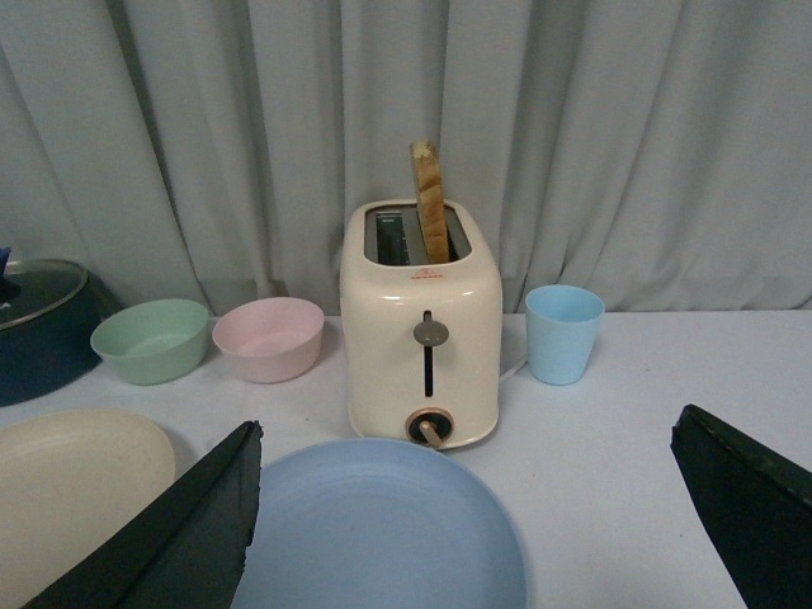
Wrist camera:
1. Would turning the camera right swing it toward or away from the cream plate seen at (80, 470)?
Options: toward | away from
away from
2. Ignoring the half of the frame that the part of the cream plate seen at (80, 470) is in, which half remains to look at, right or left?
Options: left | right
right
